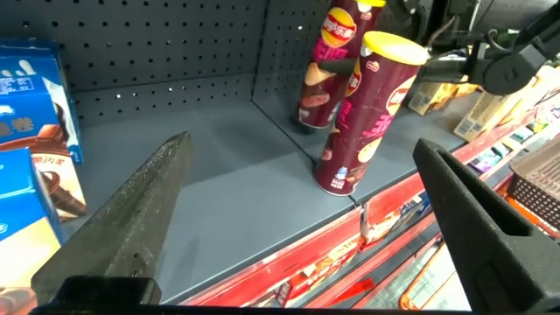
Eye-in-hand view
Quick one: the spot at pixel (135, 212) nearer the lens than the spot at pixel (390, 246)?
yes

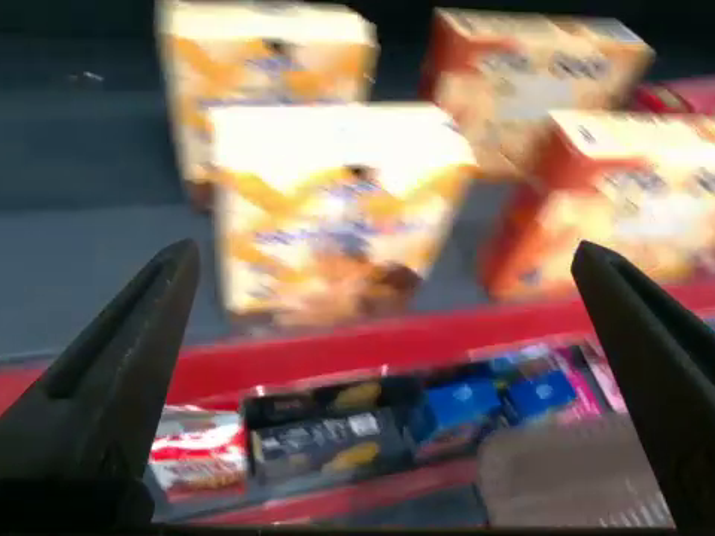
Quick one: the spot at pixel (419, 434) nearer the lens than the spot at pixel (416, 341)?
no

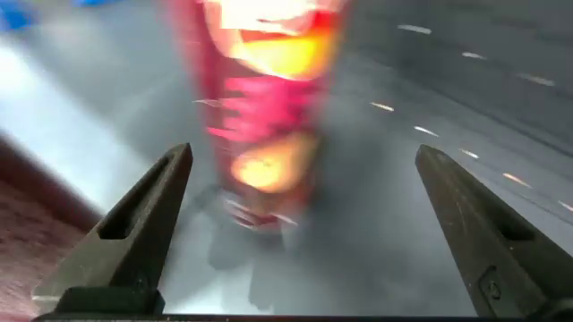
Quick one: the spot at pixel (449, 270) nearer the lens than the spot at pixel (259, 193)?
no

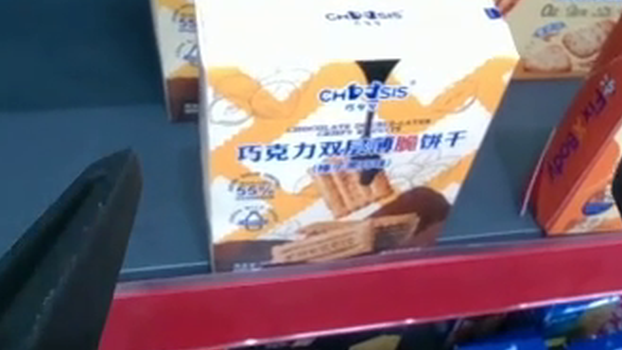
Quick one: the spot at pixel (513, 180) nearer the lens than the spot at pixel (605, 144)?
no

